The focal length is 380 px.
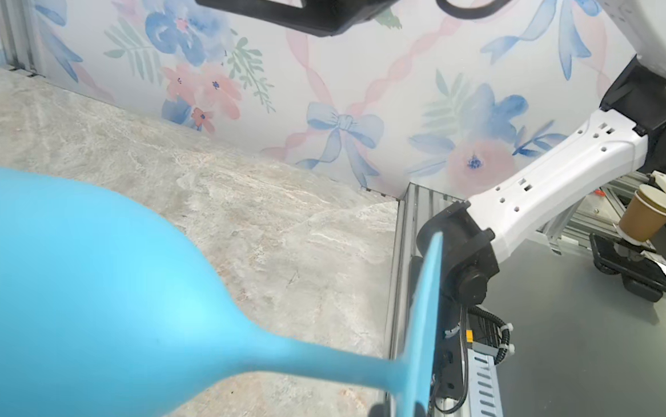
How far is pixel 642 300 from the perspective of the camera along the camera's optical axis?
0.610 metres

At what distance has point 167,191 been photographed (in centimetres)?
57.6

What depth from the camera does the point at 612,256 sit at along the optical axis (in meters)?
0.645

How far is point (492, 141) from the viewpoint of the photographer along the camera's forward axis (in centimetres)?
65.7

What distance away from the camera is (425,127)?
67.4cm

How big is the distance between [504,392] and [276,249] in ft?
1.082

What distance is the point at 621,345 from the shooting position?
51.7 cm

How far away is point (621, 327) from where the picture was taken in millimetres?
546

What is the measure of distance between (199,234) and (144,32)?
0.394 m

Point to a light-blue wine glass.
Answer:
(33,316)

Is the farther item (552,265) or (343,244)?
(552,265)

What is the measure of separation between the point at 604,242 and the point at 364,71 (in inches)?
21.53

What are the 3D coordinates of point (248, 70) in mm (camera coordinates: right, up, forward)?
(-141, 227, 705)

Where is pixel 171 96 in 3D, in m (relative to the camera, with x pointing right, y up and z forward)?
(-0.291, 0.194, 0.770)

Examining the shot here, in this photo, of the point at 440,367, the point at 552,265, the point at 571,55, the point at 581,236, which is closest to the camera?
the point at 440,367

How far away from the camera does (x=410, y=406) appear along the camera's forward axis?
0.273ft

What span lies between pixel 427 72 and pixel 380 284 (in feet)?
1.108

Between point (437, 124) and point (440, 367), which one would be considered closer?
point (440, 367)
